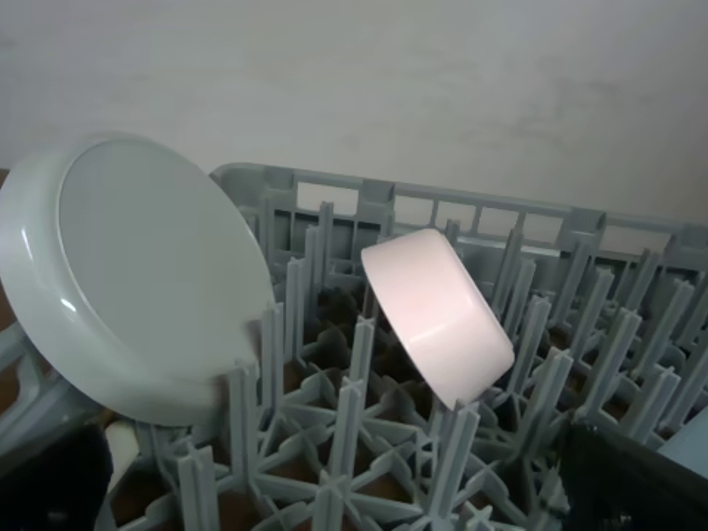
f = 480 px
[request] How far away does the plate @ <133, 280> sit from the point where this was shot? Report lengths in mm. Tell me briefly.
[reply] The camera is separated from the plate @ <133, 280> by 238 mm.
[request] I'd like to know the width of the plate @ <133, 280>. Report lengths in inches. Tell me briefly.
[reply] The real-world width of the plate @ <133, 280> is close to 6.1 in.
